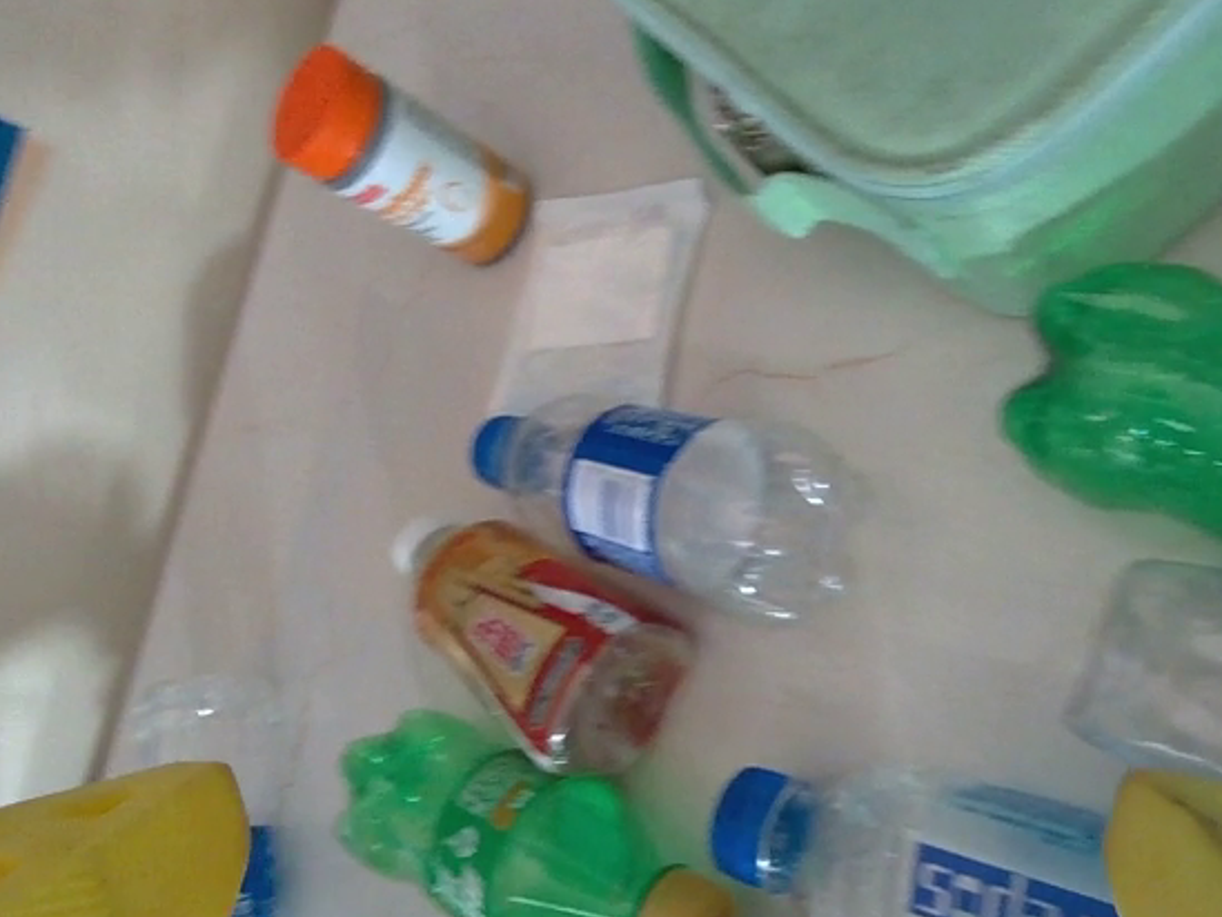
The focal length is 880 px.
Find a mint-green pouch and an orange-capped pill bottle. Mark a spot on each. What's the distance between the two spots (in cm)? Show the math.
Mint-green pouch: at (1004, 119), depth ≈ 18.9 cm
Orange-capped pill bottle: at (390, 152), depth ≈ 36.1 cm
Gap in the image plane ≈ 19.7 cm
Depth gap = 36.1 − 18.9 = 17.2 cm
Distance = √(gap in the image plane² + depth gap²) = √(19.7² + 17.2²) = 26.2 cm
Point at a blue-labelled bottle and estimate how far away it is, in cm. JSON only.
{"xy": [677, 497], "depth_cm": 26.2}
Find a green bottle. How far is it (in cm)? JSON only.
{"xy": [501, 853], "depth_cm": 26.9}
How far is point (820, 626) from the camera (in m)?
0.29
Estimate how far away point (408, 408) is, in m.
0.45
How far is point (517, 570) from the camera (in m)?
0.31
